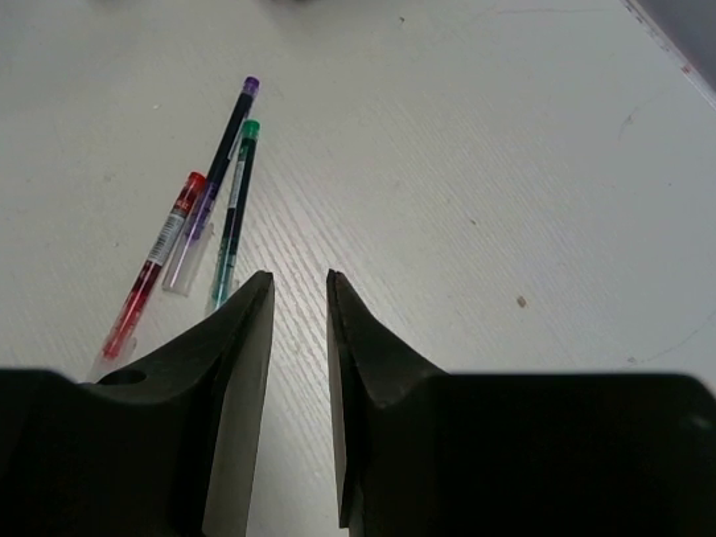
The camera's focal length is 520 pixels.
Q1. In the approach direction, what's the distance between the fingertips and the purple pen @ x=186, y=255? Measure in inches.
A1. 4

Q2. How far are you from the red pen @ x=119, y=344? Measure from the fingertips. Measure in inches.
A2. 6

